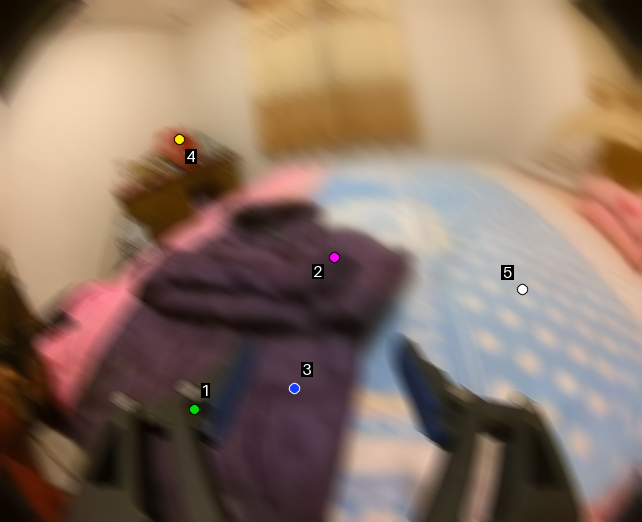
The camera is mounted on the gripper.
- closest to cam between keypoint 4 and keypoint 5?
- keypoint 5
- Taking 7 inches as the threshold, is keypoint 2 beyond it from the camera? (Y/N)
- Y
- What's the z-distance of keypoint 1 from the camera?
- 2.5 inches
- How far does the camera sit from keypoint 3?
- 8.5 inches
